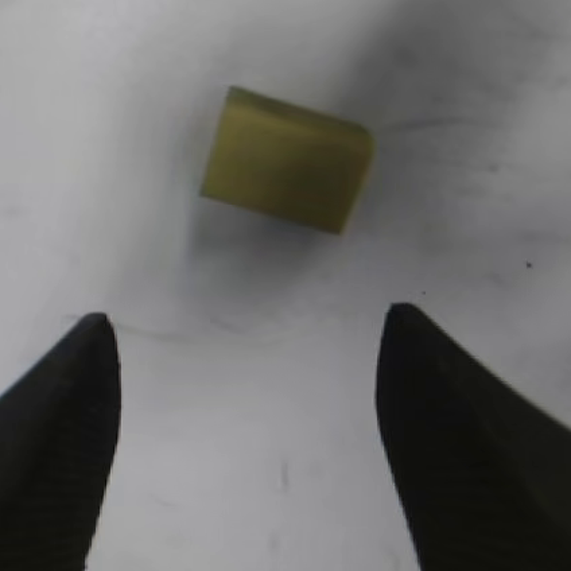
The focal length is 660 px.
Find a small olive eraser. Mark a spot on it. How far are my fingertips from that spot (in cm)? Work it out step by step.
Where the fingertips would meet: at (250, 362), depth ~ 12.1 cm
Small olive eraser: at (294, 163), depth ~ 13.0 cm
Ahead = object depth - fingertip depth = 13.0 - 12.1 = 0.9 cm
Right of the fingertips ~ 0.9 cm
Down from the fingertips ~ -3.7 cm
Straight-line distance = sqrt(ahead**2 + right**2 + down**2) = sqrt(0.9**2 + 0.9**2 + (-3.7)**2) = 3.9 cm
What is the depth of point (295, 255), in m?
0.154
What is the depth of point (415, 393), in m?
0.100
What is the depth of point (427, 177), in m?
0.143
